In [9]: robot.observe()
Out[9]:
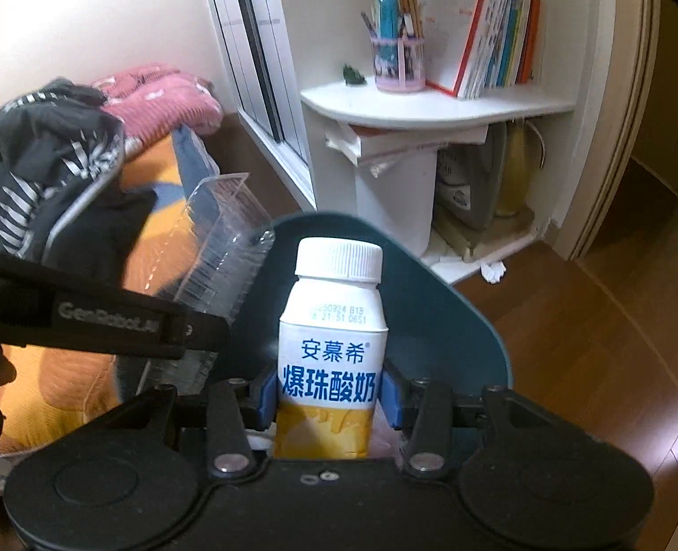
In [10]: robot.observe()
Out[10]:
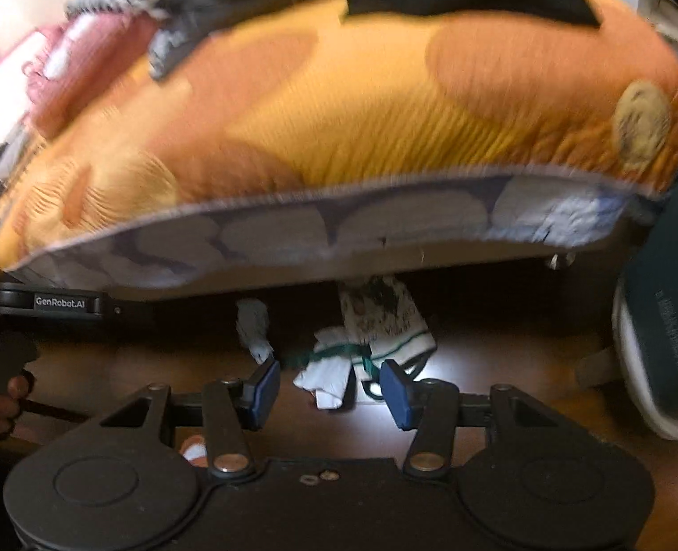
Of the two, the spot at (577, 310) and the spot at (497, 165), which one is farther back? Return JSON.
{"result": "spot at (577, 310)"}

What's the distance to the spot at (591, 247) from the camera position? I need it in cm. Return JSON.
{"result_cm": 26.3}

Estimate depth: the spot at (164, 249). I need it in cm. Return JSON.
{"result_cm": 30.6}

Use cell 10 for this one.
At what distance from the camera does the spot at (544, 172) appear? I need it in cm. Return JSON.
{"result_cm": 19.6}

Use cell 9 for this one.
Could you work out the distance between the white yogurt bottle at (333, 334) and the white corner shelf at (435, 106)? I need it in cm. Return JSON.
{"result_cm": 49.1}

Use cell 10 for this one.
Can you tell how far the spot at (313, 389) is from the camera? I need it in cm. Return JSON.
{"result_cm": 47.0}

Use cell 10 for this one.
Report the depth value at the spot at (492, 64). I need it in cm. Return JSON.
{"result_cm": 16.5}

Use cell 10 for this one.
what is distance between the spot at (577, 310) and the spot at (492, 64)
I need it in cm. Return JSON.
{"result_cm": 42.9}

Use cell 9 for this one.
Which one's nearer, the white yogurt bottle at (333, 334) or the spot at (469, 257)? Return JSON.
{"result": "white yogurt bottle at (333, 334)"}

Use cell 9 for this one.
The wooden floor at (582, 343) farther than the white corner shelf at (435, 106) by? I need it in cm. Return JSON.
{"result_cm": 14.4}

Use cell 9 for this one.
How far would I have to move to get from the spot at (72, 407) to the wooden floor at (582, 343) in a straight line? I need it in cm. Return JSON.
{"result_cm": 95.0}

